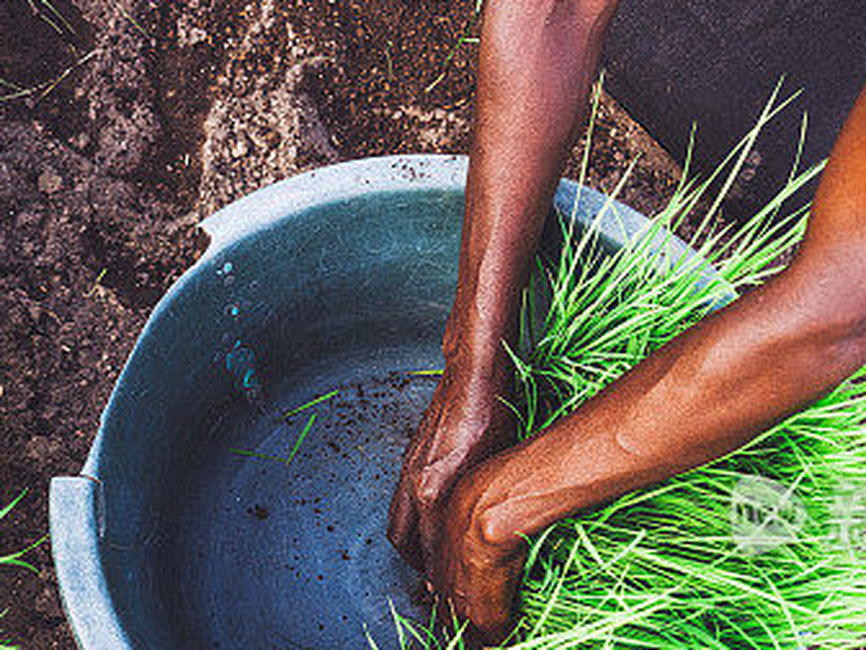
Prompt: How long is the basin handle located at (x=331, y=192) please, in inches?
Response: About 4.8 in

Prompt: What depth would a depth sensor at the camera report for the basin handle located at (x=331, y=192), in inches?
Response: About 23.8 in

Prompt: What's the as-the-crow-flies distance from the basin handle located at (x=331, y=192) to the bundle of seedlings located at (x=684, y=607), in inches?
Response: About 9.6 in

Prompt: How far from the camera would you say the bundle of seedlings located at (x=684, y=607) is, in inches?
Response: About 23.5 in

